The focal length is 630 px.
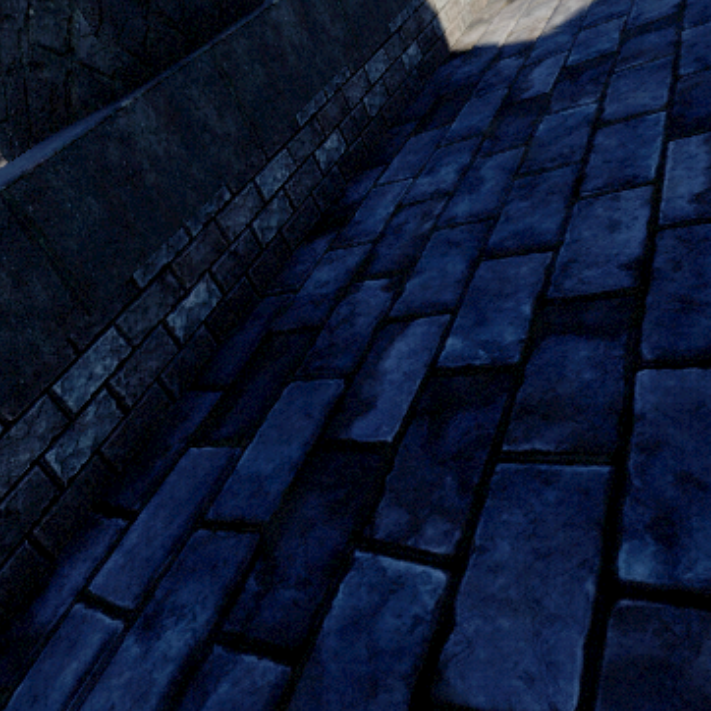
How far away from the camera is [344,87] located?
12.5 ft

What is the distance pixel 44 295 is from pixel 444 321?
1.39 meters

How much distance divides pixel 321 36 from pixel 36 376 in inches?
105

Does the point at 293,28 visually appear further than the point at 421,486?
Yes

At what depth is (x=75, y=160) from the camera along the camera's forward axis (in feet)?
7.13

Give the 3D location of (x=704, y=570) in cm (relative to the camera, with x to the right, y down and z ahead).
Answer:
(62, 39, 124)

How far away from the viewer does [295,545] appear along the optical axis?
1689 mm

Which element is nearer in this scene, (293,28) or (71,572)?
(71,572)

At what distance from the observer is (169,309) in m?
2.53

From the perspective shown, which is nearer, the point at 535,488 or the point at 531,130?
the point at 535,488

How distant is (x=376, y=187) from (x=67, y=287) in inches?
73.7

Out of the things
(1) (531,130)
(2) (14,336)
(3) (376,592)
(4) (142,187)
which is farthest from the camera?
(1) (531,130)

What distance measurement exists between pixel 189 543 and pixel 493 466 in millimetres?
900

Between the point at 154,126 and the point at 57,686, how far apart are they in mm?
2045

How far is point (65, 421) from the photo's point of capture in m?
2.09

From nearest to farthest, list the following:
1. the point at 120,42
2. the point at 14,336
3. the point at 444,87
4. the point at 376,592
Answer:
the point at 376,592 → the point at 14,336 → the point at 120,42 → the point at 444,87

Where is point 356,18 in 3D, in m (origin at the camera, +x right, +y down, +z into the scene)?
(-0.02, -2.15, 3.98)

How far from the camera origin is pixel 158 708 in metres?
1.44

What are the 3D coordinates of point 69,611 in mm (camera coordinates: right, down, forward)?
(-849, 756, 1776)

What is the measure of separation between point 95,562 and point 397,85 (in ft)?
12.2

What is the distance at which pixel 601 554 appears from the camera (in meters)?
1.36

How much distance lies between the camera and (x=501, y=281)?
226 cm

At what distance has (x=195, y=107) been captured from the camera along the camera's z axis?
272 cm
